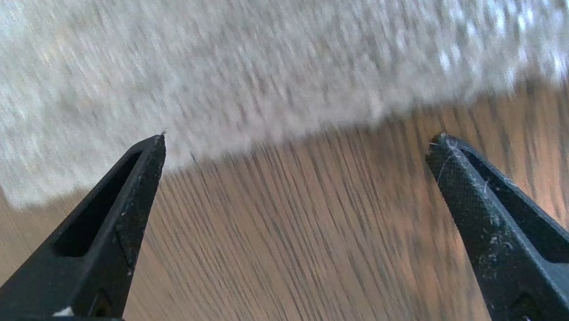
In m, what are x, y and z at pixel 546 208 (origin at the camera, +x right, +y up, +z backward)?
(0.084, -0.015, -0.117)

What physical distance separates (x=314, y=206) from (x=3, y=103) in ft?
0.645

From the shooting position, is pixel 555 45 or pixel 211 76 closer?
pixel 555 45

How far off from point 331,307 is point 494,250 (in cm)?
9.0

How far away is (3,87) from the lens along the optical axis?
20.1cm

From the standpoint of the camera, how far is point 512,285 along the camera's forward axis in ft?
0.261

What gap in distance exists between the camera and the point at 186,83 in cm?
14.9

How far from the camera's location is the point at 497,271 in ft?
0.279

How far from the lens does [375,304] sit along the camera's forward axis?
14.9 centimetres

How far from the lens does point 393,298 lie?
0.476 ft

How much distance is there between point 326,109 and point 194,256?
10.6 centimetres

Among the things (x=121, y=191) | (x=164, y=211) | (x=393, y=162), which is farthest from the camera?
(x=164, y=211)

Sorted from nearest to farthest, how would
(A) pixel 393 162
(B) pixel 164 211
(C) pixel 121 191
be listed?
(C) pixel 121 191
(A) pixel 393 162
(B) pixel 164 211

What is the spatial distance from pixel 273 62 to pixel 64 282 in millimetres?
96

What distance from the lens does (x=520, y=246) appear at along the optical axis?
0.077m

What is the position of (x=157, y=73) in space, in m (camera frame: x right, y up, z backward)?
(-0.055, 0.038, -0.153)

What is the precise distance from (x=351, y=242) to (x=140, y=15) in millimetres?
128

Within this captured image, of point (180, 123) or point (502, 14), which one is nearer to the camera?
point (502, 14)

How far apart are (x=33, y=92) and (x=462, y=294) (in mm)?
229

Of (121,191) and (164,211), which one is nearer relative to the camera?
(121,191)

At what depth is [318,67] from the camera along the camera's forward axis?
0.413ft

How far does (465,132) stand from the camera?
0.393 feet

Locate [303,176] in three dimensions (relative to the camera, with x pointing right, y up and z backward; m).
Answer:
(0.008, -0.006, -0.143)
